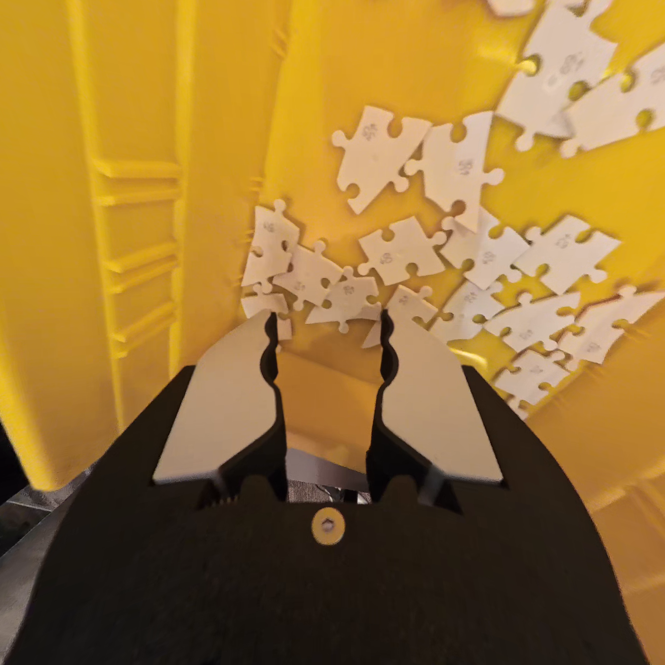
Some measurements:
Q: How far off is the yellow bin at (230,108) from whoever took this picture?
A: Roughly 9 cm from the viewpoint.
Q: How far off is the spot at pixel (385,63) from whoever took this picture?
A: Roughly 10 cm from the viewpoint.
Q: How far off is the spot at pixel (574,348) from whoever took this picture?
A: Roughly 14 cm from the viewpoint.
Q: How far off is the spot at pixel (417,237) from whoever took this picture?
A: Roughly 12 cm from the viewpoint.
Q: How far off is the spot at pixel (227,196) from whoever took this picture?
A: Roughly 11 cm from the viewpoint.
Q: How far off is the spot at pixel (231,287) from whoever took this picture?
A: Roughly 14 cm from the viewpoint.
